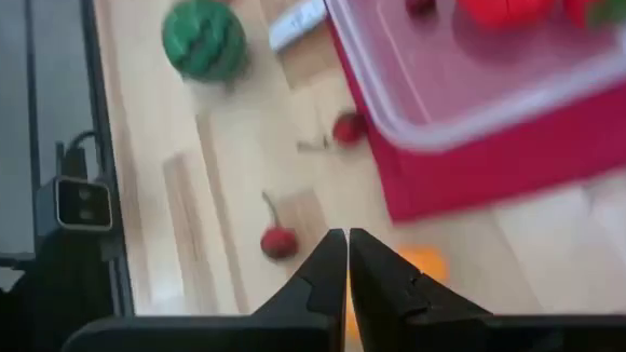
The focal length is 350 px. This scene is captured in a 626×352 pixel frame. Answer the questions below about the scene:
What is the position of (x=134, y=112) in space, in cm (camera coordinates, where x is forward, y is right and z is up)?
(32.5, -16.7, 5.9)

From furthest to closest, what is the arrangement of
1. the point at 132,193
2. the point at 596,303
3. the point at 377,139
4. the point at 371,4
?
the point at 132,193 > the point at 371,4 > the point at 377,139 > the point at 596,303

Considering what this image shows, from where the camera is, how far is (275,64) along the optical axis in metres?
0.272

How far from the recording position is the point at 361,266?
84mm

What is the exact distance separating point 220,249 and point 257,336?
23.5cm

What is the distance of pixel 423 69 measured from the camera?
22.2 centimetres

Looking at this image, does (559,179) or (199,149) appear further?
(199,149)

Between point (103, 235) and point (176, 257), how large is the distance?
0.072 meters

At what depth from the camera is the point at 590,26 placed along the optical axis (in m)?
0.174

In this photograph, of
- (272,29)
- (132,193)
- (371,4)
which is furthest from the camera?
(132,193)

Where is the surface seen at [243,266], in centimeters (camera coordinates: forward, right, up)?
(24.5, -4.9, -6.4)

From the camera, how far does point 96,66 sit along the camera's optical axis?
0.361 m

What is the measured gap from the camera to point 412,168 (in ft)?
0.643

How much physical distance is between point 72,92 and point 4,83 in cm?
14.2

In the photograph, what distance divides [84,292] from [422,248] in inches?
11.26

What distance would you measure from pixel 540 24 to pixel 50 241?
36.6cm

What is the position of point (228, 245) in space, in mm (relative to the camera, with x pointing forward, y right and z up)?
(255, -62, -51)

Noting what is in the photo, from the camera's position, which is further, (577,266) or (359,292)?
(577,266)

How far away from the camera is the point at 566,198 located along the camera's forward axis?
0.593 ft

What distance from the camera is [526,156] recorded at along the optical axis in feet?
0.596

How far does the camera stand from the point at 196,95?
0.298 metres

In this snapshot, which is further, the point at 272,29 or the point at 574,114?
the point at 272,29

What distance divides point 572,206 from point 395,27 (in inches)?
5.93
